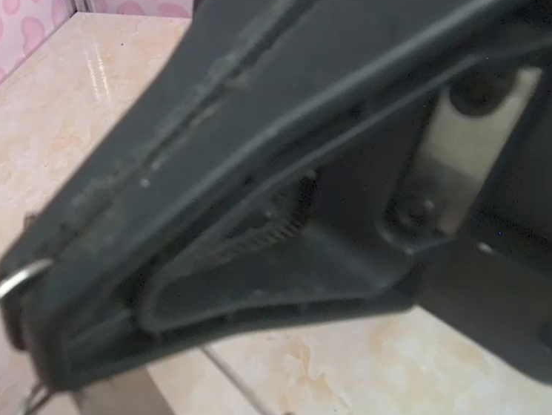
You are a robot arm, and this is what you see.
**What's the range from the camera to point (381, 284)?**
About 9.8 cm

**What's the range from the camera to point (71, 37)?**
About 70.8 cm

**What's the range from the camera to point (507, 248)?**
About 10.2 cm

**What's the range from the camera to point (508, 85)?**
About 8.1 cm

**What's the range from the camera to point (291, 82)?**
About 6.2 cm

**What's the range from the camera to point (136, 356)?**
About 6.3 cm

